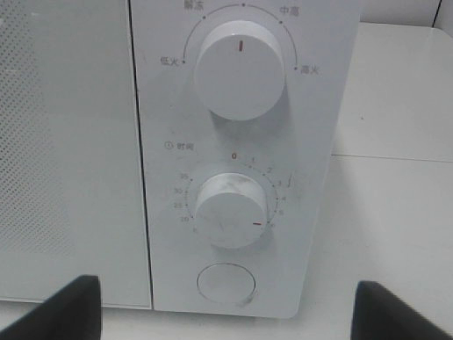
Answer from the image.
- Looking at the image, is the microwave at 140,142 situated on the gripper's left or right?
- Left.
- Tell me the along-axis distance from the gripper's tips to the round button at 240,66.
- 0.078 m.
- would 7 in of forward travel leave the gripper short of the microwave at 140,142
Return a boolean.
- False
